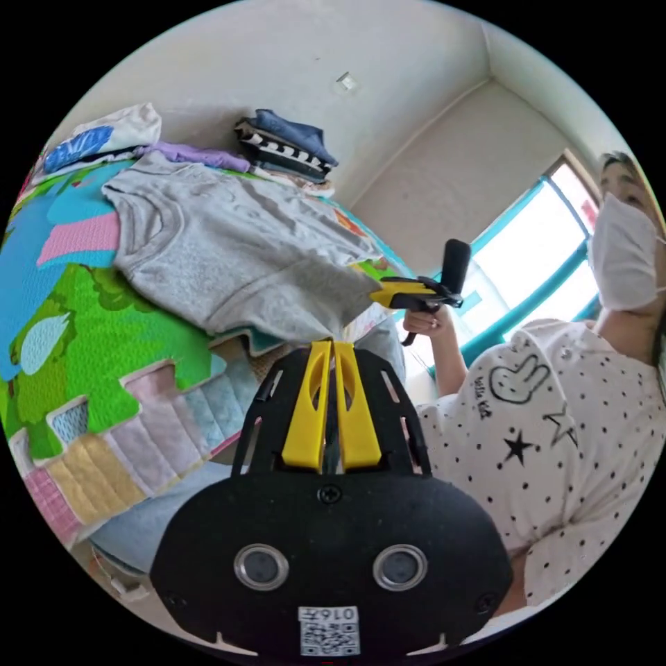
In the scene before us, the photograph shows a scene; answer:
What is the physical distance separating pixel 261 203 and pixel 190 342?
0.498 metres

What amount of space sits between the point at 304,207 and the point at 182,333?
67.9 centimetres

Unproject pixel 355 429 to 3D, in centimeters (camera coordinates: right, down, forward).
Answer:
(0.7, 3.4, 7.0)

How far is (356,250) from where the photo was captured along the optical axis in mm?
649

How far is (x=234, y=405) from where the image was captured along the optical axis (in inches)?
9.21

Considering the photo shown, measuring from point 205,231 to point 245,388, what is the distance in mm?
275

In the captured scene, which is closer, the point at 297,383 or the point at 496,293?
the point at 297,383

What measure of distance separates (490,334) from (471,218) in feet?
4.351

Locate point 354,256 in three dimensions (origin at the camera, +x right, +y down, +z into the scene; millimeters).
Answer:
(59, -269, 600)

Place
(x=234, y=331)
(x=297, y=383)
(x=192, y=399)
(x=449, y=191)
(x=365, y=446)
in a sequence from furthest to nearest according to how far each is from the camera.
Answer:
(x=449, y=191), (x=234, y=331), (x=192, y=399), (x=297, y=383), (x=365, y=446)

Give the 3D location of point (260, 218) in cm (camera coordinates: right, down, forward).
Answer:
(-18.9, -30.2, 41.6)

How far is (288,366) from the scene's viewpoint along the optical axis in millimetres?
98

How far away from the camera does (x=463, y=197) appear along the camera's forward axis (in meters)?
1.559

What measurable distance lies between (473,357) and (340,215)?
2063 mm

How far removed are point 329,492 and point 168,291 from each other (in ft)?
0.848

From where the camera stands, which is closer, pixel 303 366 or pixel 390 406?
pixel 390 406

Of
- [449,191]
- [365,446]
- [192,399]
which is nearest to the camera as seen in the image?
[365,446]

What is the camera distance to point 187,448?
17.2 cm

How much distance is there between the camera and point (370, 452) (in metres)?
0.062

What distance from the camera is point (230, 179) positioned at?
0.473 meters

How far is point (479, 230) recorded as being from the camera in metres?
1.628

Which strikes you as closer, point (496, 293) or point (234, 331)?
point (234, 331)

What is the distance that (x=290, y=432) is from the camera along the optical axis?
0.068 metres
